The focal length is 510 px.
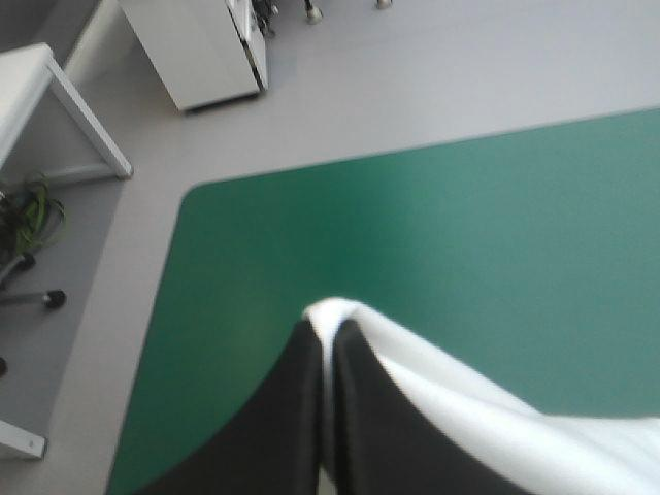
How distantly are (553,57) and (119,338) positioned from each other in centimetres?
198.2

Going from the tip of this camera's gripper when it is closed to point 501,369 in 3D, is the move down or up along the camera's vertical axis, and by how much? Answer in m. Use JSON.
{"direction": "down", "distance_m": 0.108}

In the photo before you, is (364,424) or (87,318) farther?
(87,318)

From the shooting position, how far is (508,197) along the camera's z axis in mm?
612

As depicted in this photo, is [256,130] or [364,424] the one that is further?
[256,130]

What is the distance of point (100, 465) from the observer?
4.768 ft

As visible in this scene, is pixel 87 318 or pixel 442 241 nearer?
pixel 442 241

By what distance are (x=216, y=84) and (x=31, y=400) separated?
1.45 metres

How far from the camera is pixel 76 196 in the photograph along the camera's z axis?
2.23 m

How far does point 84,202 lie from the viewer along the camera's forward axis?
219.6 centimetres

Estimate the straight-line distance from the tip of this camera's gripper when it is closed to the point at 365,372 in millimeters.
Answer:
30

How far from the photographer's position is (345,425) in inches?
3.04

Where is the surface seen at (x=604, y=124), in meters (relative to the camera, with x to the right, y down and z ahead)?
(0.353, -0.124, 0.652)

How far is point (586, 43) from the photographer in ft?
6.96

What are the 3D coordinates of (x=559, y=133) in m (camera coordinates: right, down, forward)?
(0.299, -0.114, 0.659)

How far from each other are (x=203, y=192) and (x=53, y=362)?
1297mm

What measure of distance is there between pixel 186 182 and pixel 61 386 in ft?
2.92

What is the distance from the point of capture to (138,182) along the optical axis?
2.20 meters

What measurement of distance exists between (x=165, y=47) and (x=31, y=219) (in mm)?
908

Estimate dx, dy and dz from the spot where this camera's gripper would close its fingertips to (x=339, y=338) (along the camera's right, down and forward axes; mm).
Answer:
(1, -8, -16)

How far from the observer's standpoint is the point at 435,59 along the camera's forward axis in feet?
7.56

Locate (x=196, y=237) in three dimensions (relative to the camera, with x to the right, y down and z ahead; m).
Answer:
(-0.176, 0.021, 0.696)

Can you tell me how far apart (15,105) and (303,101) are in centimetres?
115.6

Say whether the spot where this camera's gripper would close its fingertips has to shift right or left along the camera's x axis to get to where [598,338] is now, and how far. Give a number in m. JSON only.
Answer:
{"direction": "right", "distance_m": 0.253}

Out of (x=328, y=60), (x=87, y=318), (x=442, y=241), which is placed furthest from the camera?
(x=328, y=60)

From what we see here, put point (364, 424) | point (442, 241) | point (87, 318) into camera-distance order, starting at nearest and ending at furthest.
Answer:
point (364, 424) < point (442, 241) < point (87, 318)

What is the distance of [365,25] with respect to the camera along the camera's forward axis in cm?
264.2
